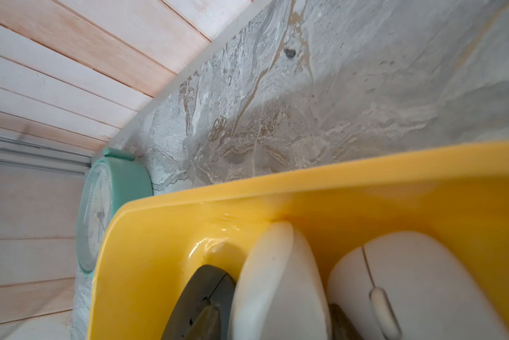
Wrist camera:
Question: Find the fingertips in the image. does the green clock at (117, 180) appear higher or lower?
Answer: higher

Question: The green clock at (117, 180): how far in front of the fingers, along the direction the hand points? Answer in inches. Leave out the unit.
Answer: 5.8

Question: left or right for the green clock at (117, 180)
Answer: left

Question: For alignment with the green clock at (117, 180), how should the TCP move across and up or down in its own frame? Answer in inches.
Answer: 6.0 left, 0.8 down

